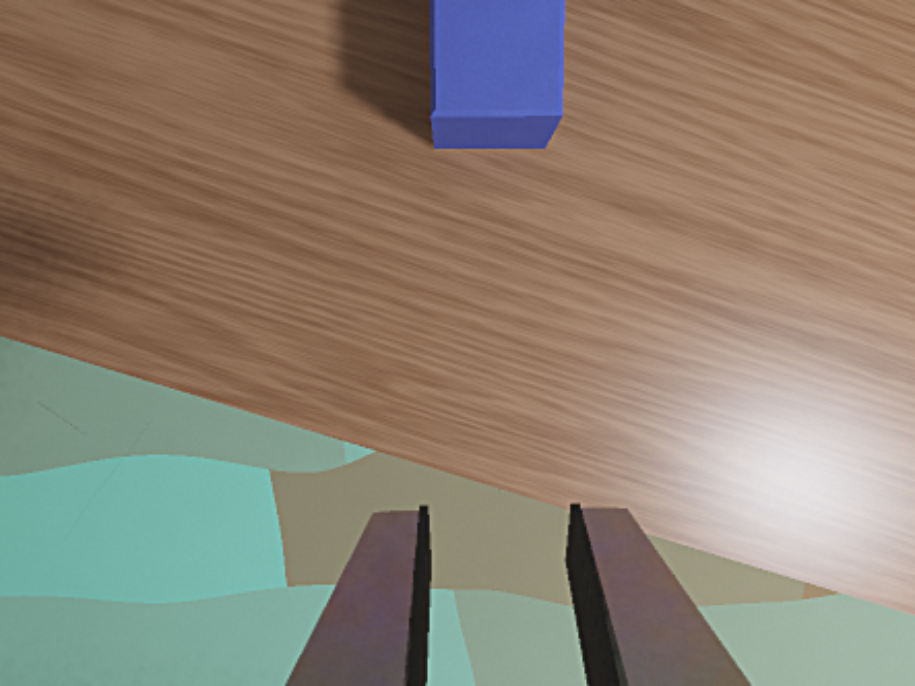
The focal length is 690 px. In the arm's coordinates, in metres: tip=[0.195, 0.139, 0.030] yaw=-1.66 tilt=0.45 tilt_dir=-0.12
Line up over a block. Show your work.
Block: at (496, 38)
Going straight down, the gripper lands at: (472, 411)
Error right in the picture ≈ 0.006 m
Error up in the picture ≈ 0.098 m
Picture right, in the arm's axes = (cos(yaw), sin(yaw)) = (cos(-1.66), sin(-1.66)) = (-0.089, -0.996)
Picture up, in the arm's axes = (-sin(yaw), cos(yaw)) = (0.996, -0.089)
Move = error right * picture right + error up * picture up = 0.006 * (-0.089, -0.996) + 0.098 * (0.996, -0.089) = (0.097, -0.015) m
Goal = tip + move = (0.195, 0.139) + (0.097, -0.015) = (0.292, 0.124) m
Distance to move = sqrt(0.097^2 + (-0.015)^2) = 0.098 m
Lined up before the move (within 0.02 m)? 0.098 >= 0.02, so no
